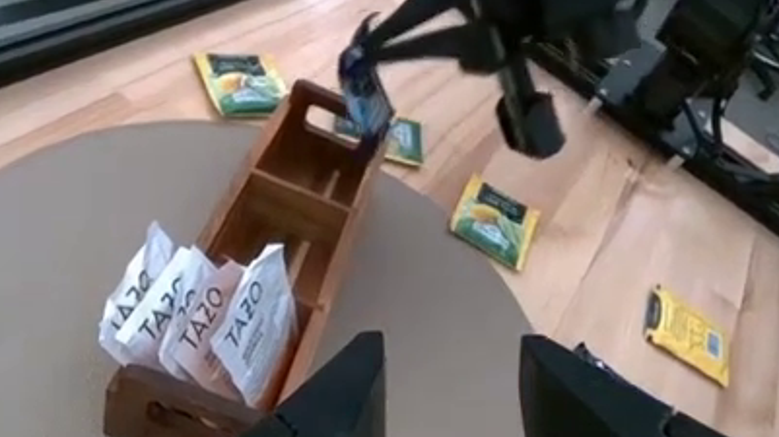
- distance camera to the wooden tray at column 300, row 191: 376 mm
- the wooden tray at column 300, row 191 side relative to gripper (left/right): Left
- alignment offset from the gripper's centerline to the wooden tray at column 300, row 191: 69 mm left / 35 mm down
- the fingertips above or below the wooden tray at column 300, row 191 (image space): Below
